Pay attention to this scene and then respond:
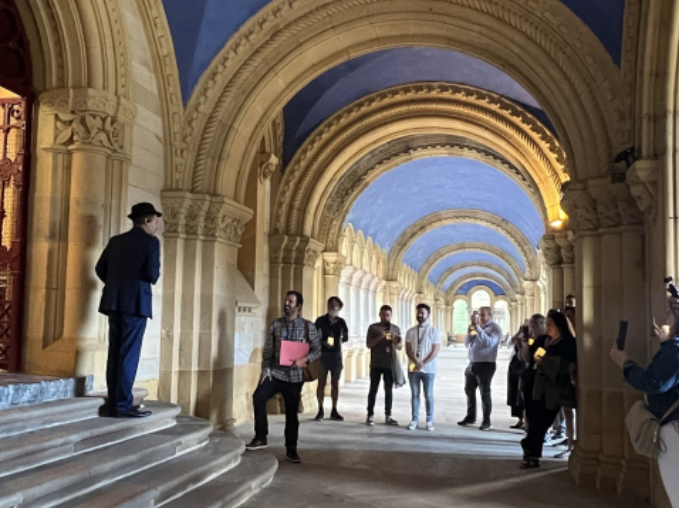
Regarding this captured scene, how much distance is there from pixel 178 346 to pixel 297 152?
4.50 m

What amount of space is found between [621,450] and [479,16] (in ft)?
13.4

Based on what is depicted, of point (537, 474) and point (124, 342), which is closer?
point (124, 342)

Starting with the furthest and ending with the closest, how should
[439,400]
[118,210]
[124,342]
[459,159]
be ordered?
[459,159] > [439,400] > [118,210] > [124,342]

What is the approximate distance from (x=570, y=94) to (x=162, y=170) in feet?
12.6

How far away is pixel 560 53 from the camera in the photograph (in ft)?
20.7

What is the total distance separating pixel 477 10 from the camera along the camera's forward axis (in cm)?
677

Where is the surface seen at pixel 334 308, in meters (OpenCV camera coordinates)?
(-0.08, 0.68, 8.59)

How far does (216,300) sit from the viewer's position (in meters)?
7.02

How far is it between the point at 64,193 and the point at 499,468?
14.3 feet

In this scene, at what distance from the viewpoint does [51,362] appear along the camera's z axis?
5191 mm

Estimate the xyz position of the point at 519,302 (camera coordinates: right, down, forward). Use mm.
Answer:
(8288, 2291, 33140)

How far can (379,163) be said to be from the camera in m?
12.9

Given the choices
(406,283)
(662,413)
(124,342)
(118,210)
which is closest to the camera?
(662,413)

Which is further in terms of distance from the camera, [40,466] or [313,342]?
[313,342]

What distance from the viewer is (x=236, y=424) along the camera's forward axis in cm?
767

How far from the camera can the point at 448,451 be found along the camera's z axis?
6.87 m

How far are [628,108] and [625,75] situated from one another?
0.86ft

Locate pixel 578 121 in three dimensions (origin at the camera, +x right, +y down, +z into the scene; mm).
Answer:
(2053, -1150, 6196)

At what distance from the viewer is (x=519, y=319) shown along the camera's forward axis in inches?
1344

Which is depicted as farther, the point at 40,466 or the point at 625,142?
the point at 625,142

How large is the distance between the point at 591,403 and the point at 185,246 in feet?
12.9

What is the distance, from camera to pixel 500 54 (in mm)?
6845
